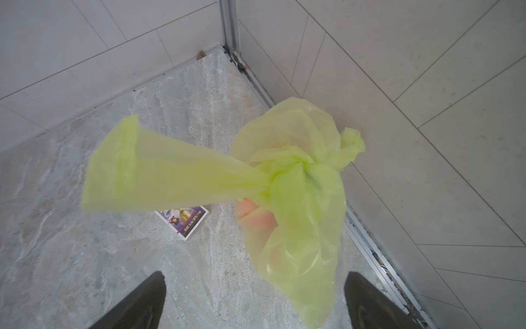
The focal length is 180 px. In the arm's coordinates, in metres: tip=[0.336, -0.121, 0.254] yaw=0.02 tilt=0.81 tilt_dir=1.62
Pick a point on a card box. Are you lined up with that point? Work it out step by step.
Card box: pixel (185, 223)
Spot straight below the gripper: (259, 254)
Offset right in the image ~ -0.129 m
Offset up in the image ~ 0.047 m
Image right, in the arm's axes = (cos(yaw), sin(yaw)) = (cos(0.02), sin(0.02)) = (1.000, 0.020)
Image up, in the arm's axes = (-sin(yaw), cos(yaw)) = (-0.020, 1.000)
Move = offset right * image right + offset up * image up = -0.129 * (1.000, 0.020) + 0.047 * (-0.020, 1.000) = (-0.130, 0.044) m
New position = tip + move = (0.336, -0.121) + (-0.130, 0.044) = (0.206, -0.077) m
Distance to move = sqrt((-0.130)**2 + 0.044**2) = 0.137 m
Lined up (within 0.02 m)? 0.137 >= 0.02, so no
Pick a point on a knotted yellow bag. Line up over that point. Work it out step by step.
Knotted yellow bag: pixel (299, 182)
Spot straight below the gripper: (259, 254)
Offset right in the image ~ 0.031 m
Offset up in the image ~ 0.056 m
Image right, in the arm's axes = (cos(yaw), sin(yaw)) = (cos(0.02), sin(0.02)) = (1.000, 0.020)
Image up, in the arm's axes = (-sin(yaw), cos(yaw)) = (-0.020, 1.000)
Move = offset right * image right + offset up * image up = 0.031 * (1.000, 0.020) + 0.056 * (-0.020, 1.000) = (0.030, 0.057) m
New position = tip + move = (0.336, -0.121) + (0.030, 0.057) = (0.366, -0.064) m
Distance to move = sqrt(0.030**2 + 0.057**2) = 0.064 m
Lined up to begin with (within 0.02 m)? 0.064 >= 0.02, so no
